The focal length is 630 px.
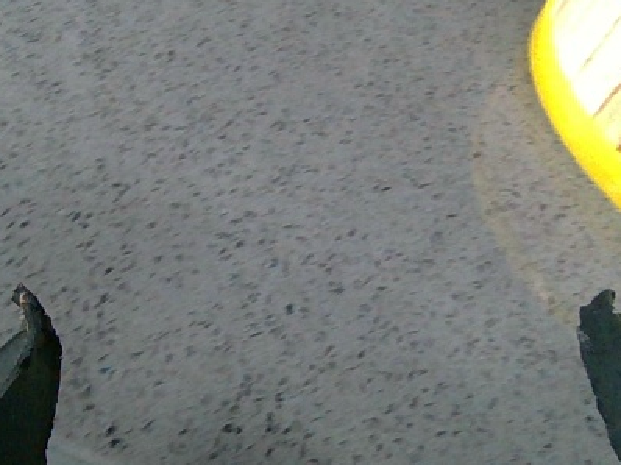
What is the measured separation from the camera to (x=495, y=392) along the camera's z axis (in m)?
0.175

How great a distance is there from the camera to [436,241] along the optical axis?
7.92 inches

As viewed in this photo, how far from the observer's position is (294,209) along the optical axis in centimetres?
19.4

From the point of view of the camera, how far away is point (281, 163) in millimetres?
204

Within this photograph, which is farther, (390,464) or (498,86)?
(498,86)

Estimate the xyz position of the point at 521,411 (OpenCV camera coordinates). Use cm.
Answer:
(5.6, 4.8, 17.4)

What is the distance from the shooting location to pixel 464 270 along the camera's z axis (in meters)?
0.197

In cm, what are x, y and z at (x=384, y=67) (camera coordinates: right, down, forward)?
(2.9, -6.5, 24.6)

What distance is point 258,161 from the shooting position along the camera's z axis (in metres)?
0.202

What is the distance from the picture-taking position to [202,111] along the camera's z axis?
0.208 meters

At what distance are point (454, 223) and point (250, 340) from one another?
0.266 feet

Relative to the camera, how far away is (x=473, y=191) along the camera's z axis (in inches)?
8.57

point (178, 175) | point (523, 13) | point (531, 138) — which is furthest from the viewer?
point (523, 13)

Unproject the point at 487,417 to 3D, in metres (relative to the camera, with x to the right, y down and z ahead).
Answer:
(0.046, 0.048, 0.171)

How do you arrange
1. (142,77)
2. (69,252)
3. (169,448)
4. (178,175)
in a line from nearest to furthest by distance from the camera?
(169,448) → (69,252) → (178,175) → (142,77)

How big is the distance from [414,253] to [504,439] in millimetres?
58

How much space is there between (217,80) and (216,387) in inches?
4.44

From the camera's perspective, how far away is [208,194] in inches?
7.46

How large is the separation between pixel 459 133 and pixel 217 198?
9.8cm

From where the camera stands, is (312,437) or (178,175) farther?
(178,175)

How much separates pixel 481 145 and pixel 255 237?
0.098 metres

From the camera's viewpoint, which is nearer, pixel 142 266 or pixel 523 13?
pixel 142 266

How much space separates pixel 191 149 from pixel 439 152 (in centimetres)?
8.8
